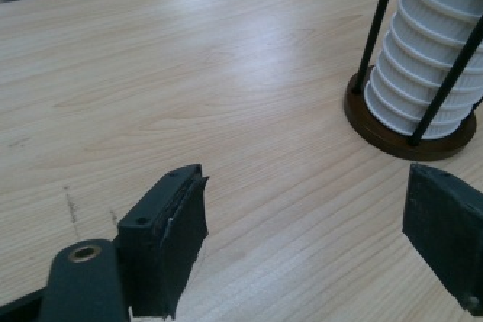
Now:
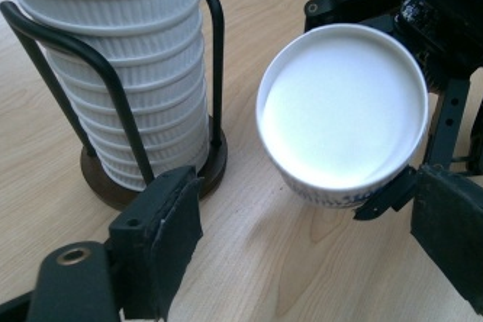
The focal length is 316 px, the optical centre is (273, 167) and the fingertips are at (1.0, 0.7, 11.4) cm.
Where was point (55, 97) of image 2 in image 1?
[371, 25]
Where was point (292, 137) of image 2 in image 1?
out of view
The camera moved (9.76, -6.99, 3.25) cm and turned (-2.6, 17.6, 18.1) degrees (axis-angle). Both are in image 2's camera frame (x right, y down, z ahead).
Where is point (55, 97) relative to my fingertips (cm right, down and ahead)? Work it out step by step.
In image 1: (371, 25)
Lens distortion: small
Corrected for the turn = (371, 25) rotated by (2.6, -17.6, -18.1) degrees = (223, 3)
Parallax in x = 223 - 55 = 168 px
Pixels from centre = 223 - 273 = -50 px
Depth = (focal length * move right - pixels from centre * move ahead) / parallax = (316 * 9.76 - (-50) * 3.25) / 168 = (3084.16 - (-162.5)) / 168 = 3246.66 / 168 = 19.3 cm
Right of the camera = (x - centre x) * depth / focal length = (55 - 273) * 19.3 / 316 = -13.3 cm
Down from the camera = (y - centre y) * depth / focal length = (97 - 167) * 19.3 / 316 = -4.3 cm
Offset = (right, down, depth) - fingertips = (-13.3, -4.3, 19.3) - (1.0, 0.7, 11.4) = (-14.3, -5.0, 7.9) cm
Between the fingers? no
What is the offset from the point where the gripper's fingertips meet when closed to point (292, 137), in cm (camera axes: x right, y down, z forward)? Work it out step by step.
In image 1: out of view, so can't triangulate
Estimated depth ≈ 11.9 cm
Right of the camera = (x - centre x) * depth / focal length = (292 - 273) * 11.9 / 316 = 0.7 cm
Down from the camera = (y - centre y) * depth / focal length = (137 - 167) * 11.9 / 316 = -1.1 cm
Offset = (right, down, depth) - fingertips = (0.7, -1.1, 11.9) - (1.0, 0.7, 11.4) = (-0.3, -1.8, 0.5) cm
Between the fingers? maybe
